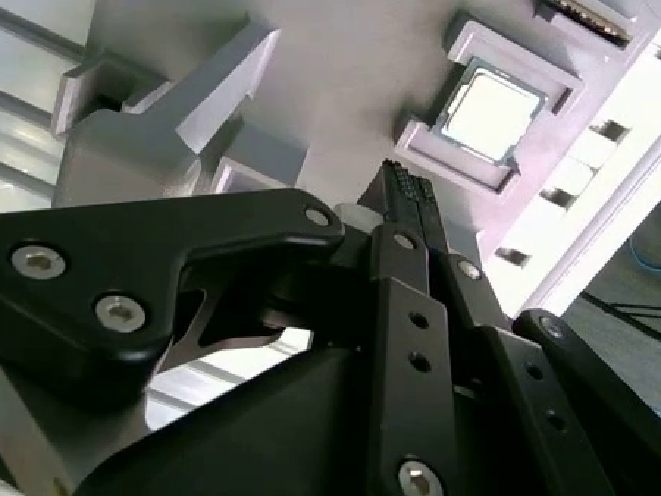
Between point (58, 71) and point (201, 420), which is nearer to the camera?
point (201, 420)

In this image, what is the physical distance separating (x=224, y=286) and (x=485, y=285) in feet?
0.184

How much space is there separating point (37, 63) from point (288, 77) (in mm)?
122

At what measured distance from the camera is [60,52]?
0.274 m

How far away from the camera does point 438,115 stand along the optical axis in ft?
0.862

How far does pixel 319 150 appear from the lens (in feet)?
0.913

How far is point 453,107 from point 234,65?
0.098 meters

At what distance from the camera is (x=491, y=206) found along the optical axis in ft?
0.933

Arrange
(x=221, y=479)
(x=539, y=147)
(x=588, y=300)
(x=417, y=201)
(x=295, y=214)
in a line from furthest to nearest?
(x=588, y=300)
(x=539, y=147)
(x=417, y=201)
(x=295, y=214)
(x=221, y=479)

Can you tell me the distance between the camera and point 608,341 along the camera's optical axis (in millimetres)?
1398

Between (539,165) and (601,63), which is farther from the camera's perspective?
(539,165)

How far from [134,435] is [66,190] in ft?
0.284

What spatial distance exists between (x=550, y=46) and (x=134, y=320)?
0.226 meters

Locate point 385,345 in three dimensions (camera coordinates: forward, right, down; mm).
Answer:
(83, 8, 14)

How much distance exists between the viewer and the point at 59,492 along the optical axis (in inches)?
2.58

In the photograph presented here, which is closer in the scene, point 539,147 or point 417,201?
point 417,201

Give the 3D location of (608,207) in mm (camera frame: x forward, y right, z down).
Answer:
(289, 141, -21)

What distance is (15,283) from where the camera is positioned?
0.229 ft

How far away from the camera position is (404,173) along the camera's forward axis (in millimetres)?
164

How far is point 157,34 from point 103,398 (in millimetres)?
224

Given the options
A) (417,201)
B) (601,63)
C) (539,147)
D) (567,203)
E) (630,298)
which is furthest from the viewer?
(630,298)

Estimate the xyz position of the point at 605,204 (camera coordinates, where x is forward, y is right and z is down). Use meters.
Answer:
(0.288, 0.140, -0.022)

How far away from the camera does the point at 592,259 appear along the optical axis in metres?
0.300
